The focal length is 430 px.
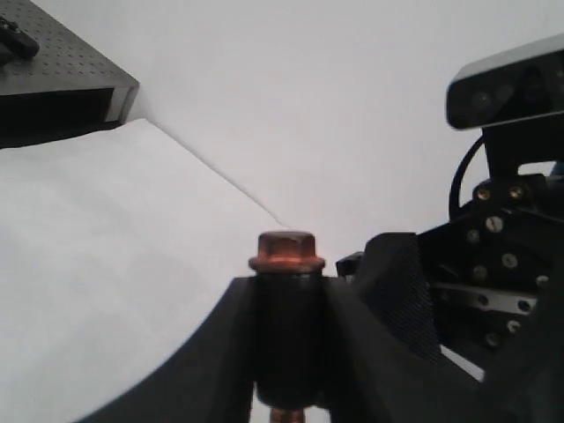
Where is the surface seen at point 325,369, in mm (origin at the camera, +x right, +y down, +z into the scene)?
(10, 43, 106)

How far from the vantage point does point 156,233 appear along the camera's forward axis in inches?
22.28

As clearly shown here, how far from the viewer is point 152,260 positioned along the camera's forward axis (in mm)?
525

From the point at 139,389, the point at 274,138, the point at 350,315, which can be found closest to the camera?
the point at 139,389

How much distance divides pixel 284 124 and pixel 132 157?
24.3 cm

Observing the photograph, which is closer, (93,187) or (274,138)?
(93,187)

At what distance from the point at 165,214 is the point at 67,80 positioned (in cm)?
25.4

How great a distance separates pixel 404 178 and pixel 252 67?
29.6cm

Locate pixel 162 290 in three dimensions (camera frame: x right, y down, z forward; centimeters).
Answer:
(-13.6, 11.1, 49.5)

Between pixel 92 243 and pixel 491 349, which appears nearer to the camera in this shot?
pixel 491 349

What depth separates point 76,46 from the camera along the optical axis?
0.76m

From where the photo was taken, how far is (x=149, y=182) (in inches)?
25.46

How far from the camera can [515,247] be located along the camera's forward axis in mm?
178

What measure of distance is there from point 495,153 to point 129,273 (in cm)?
41.1

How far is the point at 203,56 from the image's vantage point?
2.367ft

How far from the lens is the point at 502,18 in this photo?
56.0cm

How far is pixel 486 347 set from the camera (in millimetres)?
168

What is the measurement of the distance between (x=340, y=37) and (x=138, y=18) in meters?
0.35

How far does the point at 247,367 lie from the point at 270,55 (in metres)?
0.64

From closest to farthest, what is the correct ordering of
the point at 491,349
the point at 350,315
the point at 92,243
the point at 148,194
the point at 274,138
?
the point at 350,315, the point at 491,349, the point at 92,243, the point at 148,194, the point at 274,138

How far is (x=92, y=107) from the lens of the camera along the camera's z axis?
706 mm

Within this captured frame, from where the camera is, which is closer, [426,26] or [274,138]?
[426,26]

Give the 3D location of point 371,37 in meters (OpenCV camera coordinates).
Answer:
(0.126, -0.221, 0.620)
